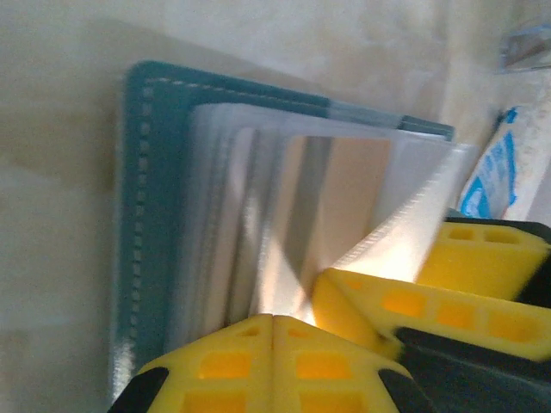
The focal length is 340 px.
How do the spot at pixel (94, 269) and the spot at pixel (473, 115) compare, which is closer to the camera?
The spot at pixel (94, 269).
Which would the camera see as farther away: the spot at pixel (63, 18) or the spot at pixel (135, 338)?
The spot at pixel (135, 338).
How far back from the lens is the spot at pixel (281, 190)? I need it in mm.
82 mm.
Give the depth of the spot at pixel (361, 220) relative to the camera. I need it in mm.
117 mm.
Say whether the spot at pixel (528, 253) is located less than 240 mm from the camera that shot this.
Yes.
